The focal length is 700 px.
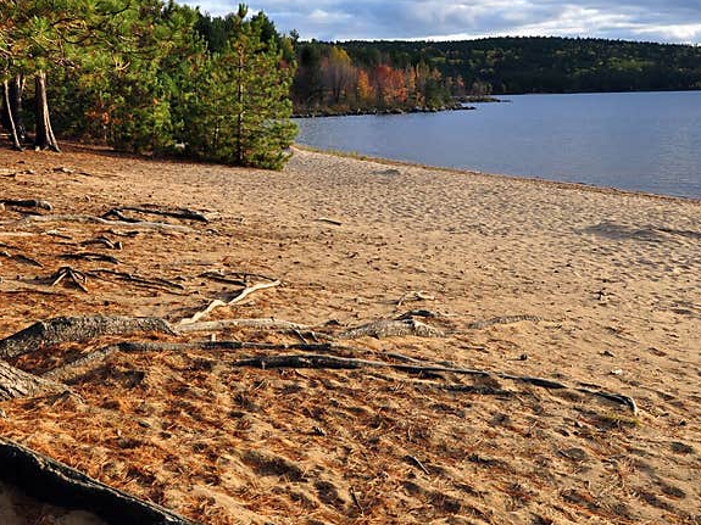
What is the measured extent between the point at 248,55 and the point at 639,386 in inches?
966

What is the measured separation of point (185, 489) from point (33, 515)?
0.81 metres

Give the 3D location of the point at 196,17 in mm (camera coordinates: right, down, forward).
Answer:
(-3553, -5656, 16226)

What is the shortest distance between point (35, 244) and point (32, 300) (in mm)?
2744

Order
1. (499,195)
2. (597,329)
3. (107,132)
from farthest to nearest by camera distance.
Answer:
1. (107,132)
2. (499,195)
3. (597,329)

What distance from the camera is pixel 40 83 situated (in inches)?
896

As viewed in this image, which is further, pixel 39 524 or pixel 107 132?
pixel 107 132

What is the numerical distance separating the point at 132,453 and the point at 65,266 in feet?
15.8

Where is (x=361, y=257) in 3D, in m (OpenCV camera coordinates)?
(0.18, -0.08, 11.88)

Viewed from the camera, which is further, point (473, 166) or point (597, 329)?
point (473, 166)

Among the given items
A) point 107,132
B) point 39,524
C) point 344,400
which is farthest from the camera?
point 107,132

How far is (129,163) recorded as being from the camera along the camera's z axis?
2493 centimetres

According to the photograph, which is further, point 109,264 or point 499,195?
point 499,195

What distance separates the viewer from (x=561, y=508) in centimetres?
415

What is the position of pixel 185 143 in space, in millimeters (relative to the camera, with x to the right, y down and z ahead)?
(-7028, -5091, 29892)

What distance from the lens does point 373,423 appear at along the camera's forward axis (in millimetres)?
5057

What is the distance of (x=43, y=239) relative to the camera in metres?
9.83

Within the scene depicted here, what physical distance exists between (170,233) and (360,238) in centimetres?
387

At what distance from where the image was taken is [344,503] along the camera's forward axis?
12.8 ft

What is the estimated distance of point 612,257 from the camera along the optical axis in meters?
14.1

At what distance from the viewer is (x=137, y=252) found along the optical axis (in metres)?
9.99

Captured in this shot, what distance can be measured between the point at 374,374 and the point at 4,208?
8.20 meters

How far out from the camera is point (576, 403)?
5858 millimetres
